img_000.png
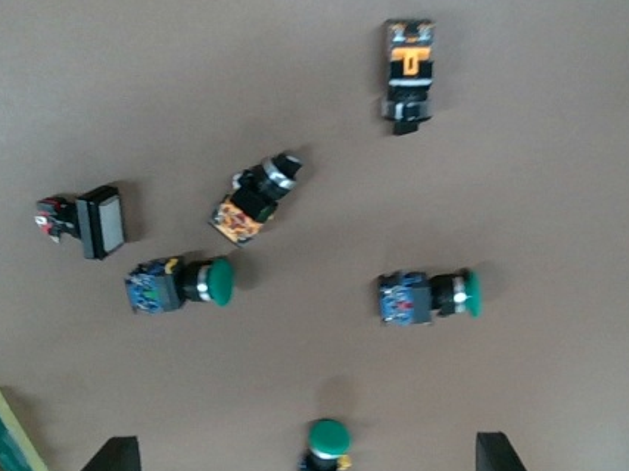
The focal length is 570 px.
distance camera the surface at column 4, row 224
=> It's 47.5 cm away.
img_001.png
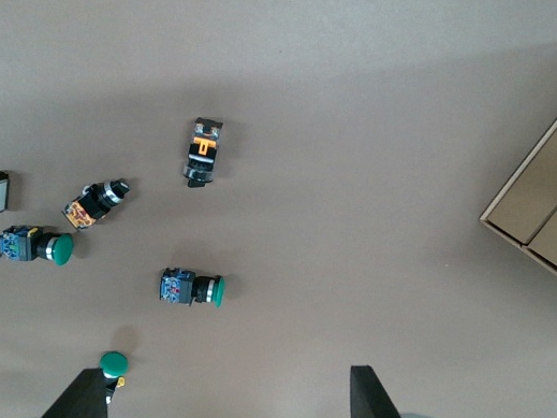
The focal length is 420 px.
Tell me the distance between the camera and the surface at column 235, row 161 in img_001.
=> The camera is 48.8 cm from the surface at column 235, row 161 in img_001.
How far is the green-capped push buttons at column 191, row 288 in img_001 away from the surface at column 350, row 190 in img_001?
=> Close to 22.9 cm.
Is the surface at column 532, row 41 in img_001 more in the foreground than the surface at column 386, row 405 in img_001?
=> Nope.
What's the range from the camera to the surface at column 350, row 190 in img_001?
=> It's 50.7 cm away.
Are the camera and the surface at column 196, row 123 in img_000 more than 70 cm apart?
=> Nope.
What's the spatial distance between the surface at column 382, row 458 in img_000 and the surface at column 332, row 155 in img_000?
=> Just about 30.2 cm.
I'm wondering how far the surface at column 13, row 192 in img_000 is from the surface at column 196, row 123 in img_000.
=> Around 16.2 cm, point to point.
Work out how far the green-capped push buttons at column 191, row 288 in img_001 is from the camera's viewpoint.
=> About 50.9 cm from the camera.
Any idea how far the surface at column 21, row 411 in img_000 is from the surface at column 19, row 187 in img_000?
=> Roughly 22.8 cm.
